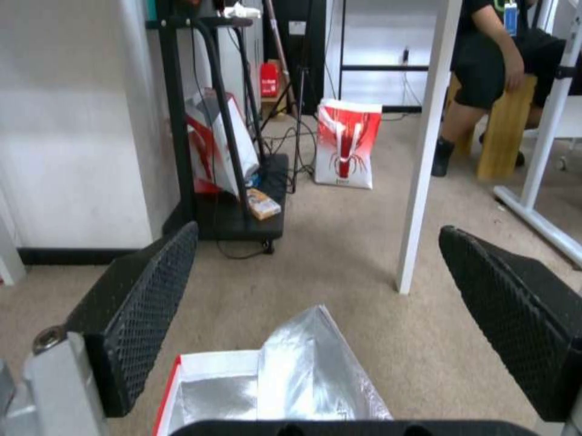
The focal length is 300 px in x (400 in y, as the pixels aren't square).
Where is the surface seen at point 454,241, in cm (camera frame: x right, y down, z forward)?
(6.1, 0.6, 11.0)

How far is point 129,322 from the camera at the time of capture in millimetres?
67

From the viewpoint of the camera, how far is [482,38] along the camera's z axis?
1390 millimetres

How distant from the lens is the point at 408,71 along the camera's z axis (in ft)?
8.36

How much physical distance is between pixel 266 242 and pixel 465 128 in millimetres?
1151

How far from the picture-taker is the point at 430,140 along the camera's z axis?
668 millimetres

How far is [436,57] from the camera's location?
0.67 metres

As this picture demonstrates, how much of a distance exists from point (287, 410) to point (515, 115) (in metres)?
1.72

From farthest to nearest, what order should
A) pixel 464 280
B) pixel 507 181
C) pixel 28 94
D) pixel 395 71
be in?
1. pixel 395 71
2. pixel 507 181
3. pixel 28 94
4. pixel 464 280

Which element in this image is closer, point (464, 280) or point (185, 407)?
point (464, 280)

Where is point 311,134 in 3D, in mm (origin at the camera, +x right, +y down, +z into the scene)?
(132, -441, 2040)

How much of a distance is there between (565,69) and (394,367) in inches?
40.18

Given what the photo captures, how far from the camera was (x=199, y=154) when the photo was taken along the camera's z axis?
43.52 inches

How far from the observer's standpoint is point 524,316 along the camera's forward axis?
0.251ft

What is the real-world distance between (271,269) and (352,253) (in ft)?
0.95

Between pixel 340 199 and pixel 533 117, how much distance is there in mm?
1121

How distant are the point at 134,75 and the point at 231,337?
617 mm

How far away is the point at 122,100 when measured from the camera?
31.48 inches

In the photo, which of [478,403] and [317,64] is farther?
[317,64]

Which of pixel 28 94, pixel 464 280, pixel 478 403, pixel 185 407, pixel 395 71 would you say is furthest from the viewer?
pixel 395 71

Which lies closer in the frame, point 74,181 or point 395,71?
point 74,181

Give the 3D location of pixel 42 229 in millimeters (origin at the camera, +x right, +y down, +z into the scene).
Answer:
(-812, 25, 941)

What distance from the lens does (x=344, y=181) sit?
1.45 m
